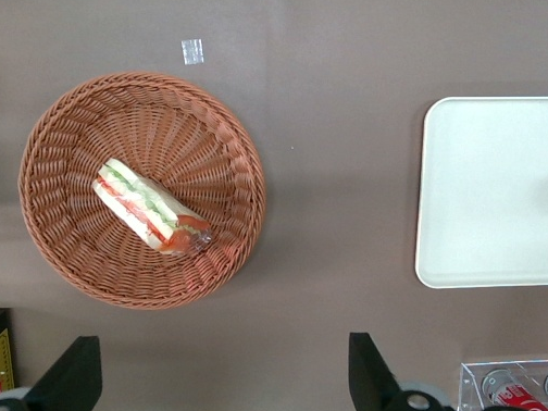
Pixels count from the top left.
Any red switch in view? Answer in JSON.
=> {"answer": false}
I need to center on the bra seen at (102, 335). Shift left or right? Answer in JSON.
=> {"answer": null}
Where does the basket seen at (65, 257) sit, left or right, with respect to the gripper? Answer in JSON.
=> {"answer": "left"}
